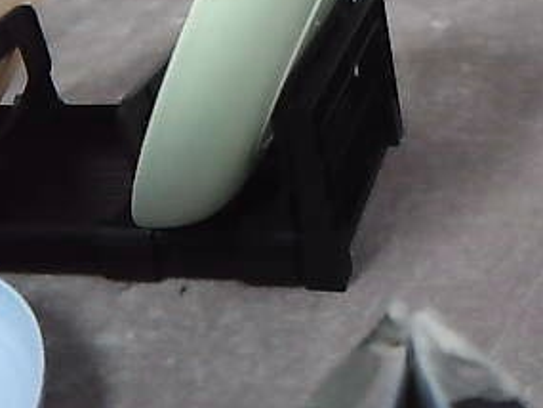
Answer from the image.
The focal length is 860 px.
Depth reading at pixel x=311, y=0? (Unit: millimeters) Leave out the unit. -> 265
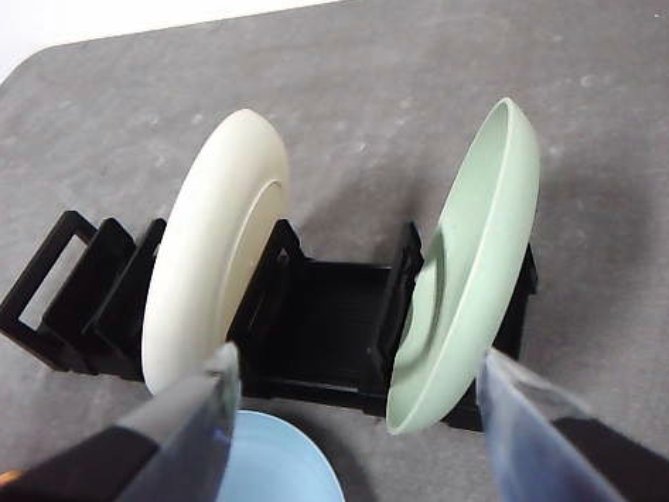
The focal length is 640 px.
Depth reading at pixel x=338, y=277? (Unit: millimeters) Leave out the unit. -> 508
